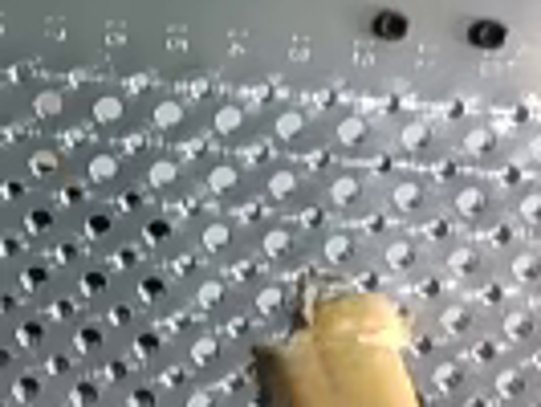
What's the z-distance of the spot at [91, 128] from the camera in millimeters? Leave out the unit. 400
what depth is the spot at [152, 124] at
I need it in millimeters. Leave out the unit. 401
Please report the distance between the lens and the spot at [209, 282]. I need it in millimeters. Leave out the unit. 415
So how far away from us is the spot at [50, 181] in this picture in millimeters? Leave out the unit. 403
Can you tell if the spot at [124, 18] is more than 800 mm away from the camera? Reply YES or NO. NO.
If I'm looking through this camera, how far away is the spot at [473, 352] in millimeters? Leave out the unit. 427
The spot at [124, 18] from the spot at [152, 124], distance in millimeters? Leave out the unit. 36
